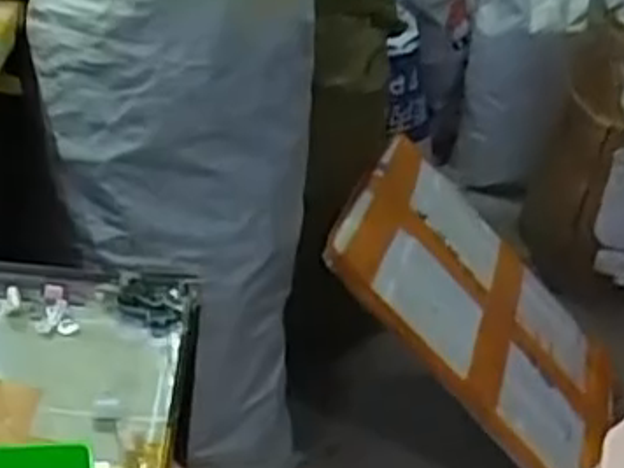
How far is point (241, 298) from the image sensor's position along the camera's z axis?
1.285 meters

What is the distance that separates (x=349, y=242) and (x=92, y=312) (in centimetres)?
79.6

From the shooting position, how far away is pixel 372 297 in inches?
54.41

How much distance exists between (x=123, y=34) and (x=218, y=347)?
1.413 feet

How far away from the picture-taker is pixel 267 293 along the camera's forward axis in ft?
4.387

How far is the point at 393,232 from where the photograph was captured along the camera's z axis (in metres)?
1.470

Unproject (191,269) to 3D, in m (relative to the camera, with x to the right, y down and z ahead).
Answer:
(-0.149, 0.043, 1.242)

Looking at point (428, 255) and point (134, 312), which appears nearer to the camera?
point (134, 312)

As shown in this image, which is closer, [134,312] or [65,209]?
[134,312]

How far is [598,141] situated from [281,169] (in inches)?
36.84

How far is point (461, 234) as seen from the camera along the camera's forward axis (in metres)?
1.662

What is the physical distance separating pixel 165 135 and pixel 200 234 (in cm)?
15.3

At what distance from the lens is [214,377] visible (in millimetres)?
1345

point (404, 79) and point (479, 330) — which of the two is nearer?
point (479, 330)

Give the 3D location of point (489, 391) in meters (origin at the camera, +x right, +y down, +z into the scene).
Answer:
(0.256, 0.230, 1.489)

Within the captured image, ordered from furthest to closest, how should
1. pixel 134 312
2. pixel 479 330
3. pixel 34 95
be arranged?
1. pixel 479 330
2. pixel 34 95
3. pixel 134 312

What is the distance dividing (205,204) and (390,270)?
1.002ft

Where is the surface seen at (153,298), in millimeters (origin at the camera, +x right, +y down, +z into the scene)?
(-95, 39, 599)

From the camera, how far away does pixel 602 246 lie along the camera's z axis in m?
2.022

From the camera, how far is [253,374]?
1.384 metres

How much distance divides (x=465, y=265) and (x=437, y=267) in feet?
0.341

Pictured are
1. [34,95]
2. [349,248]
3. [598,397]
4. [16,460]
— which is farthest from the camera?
[598,397]

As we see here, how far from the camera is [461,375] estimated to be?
1462 mm
